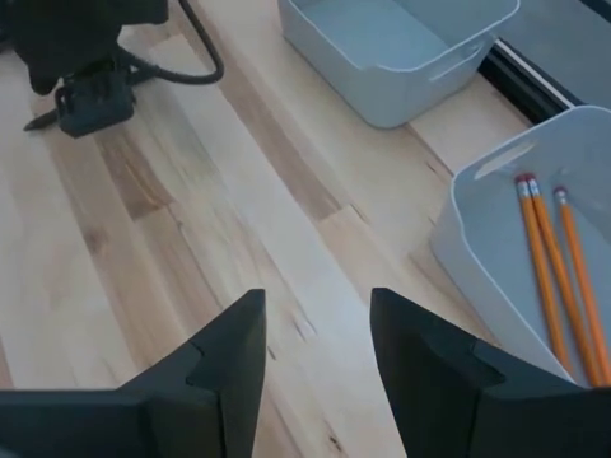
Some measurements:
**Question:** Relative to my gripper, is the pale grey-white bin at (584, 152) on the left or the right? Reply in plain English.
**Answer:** Relative to my fingers, the pale grey-white bin at (584, 152) is on my right.

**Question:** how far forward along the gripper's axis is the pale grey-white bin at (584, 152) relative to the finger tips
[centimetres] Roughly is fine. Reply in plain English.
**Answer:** The forward distance from the fingertips along the gripper's pointing direction to the pale grey-white bin at (584, 152) is 21 cm.

